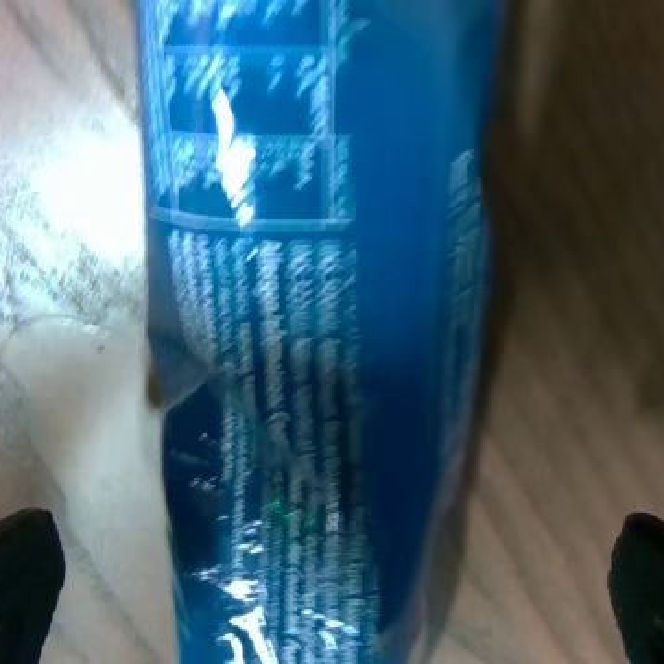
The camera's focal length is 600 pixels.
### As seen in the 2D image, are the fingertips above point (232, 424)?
no

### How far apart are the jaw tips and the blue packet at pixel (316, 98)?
0.068 m

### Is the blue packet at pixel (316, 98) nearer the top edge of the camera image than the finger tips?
yes

